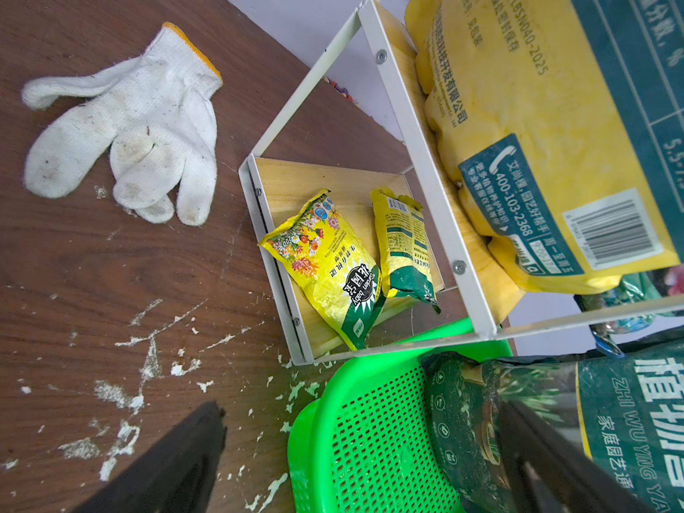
how far ahead of the gripper tips is the green basket near column 359, row 447 along its axis
A. 285 millimetres B. 185 millimetres C. 120 millimetres D. 440 millimetres
C
how far ahead of the gripper tips is the yellow-and-green fertilizer bag near column 399, row 218 along its axis
A. 431 millimetres B. 303 millimetres
B
what's the side-to-side gap from the fingers to the yellow-and-green fertilizer bag near column 399, row 218
A. 59 millimetres left B. 59 millimetres right
B
How much should the hand move in the plane perpendicular to the gripper's axis to point right at the green basket near column 359, row 447?
A. 4 millimetres right; 218 millimetres up B. 4 millimetres right; 218 millimetres down
B
